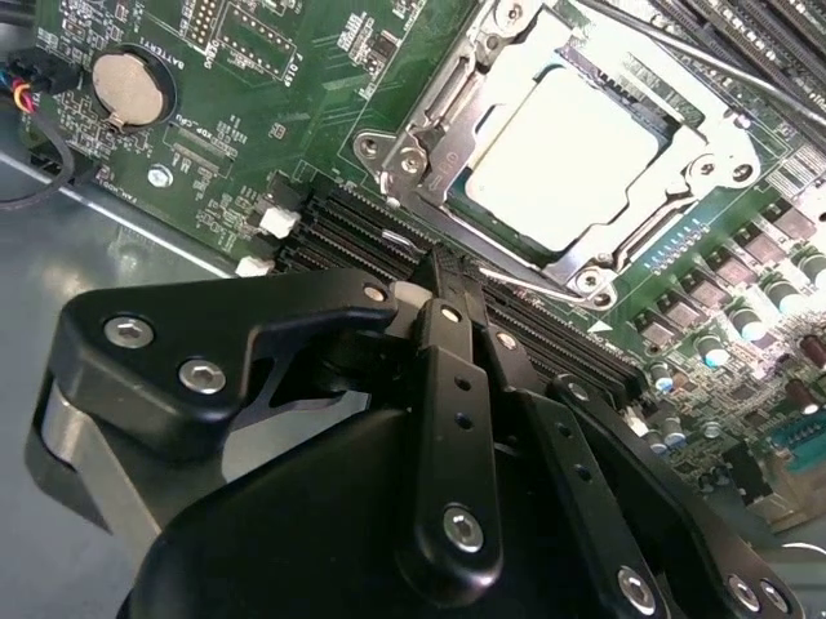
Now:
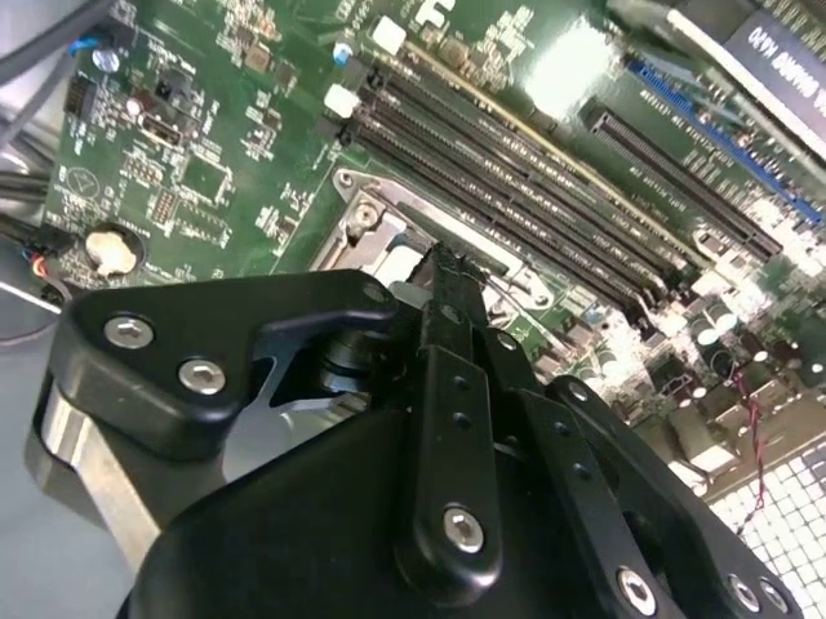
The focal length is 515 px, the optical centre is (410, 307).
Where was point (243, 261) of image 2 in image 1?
[315, 109]
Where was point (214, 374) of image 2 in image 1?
on the gripper
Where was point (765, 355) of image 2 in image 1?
out of view
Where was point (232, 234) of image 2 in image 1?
[303, 62]
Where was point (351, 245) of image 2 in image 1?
[480, 73]
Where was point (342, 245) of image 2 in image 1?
[468, 70]
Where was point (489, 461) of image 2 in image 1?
on the gripper
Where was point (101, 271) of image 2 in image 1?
[114, 120]
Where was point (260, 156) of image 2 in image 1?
out of view
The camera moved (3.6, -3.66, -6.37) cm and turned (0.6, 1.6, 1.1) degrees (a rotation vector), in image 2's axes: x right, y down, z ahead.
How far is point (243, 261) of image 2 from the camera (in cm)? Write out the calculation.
Same point in image 1: (315, 109)
Lens distortion: small
With the camera's turn undone = (315, 109) rotated by (-0.6, -1.6, -1.1) degrees = (297, 116)
Disparity in y = 116 - 261 = -145 px
Pixels from centre = 116 - 307 = -191 px
Depth = (focal length × move down - pixels from centre × move ahead) / disparity = (515 × (-3.66) - (-191) × (-6.37)) / (-145) = (-1884.9 - 1216.67) / (-145) = -3101.57 / (-145) = 21.4 cm
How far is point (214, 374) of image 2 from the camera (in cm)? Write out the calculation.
Same point in image 1: it moves with the camera, so can't triangulate
Depth by eye ≈ 7.2 cm
